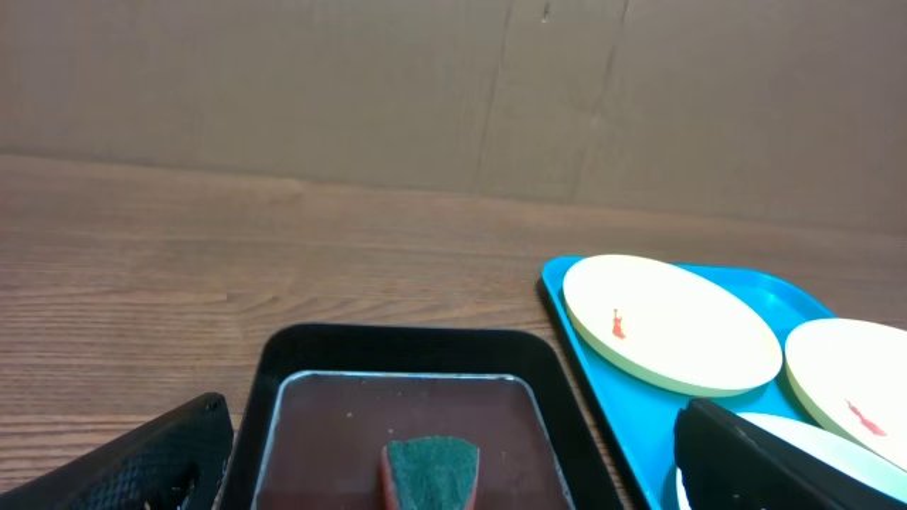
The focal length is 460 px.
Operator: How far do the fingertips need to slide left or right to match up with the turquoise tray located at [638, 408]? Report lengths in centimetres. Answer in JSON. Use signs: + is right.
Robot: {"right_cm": 13.2}
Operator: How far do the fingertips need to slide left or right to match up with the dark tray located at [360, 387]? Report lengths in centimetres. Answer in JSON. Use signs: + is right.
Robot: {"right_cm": -6.3}
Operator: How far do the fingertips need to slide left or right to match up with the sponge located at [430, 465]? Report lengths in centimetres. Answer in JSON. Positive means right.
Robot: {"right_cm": -1.3}
